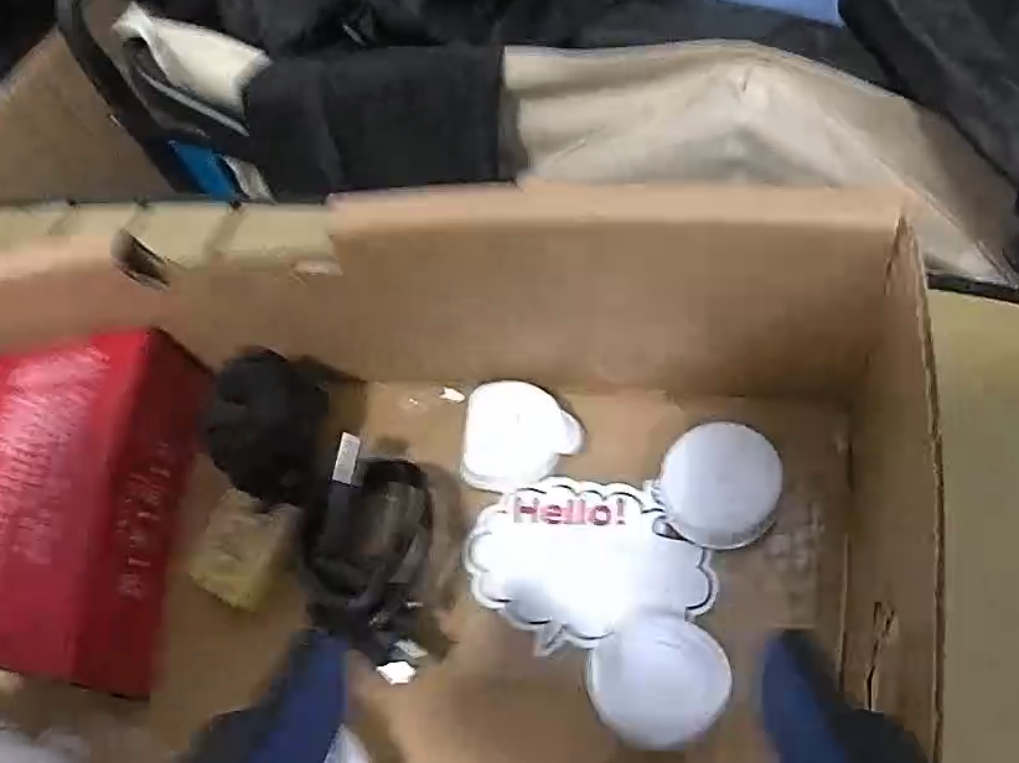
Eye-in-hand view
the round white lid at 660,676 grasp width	3.1 centimetres.
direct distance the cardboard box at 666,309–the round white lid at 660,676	8.0 centimetres.
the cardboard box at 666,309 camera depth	15.6 centimetres.
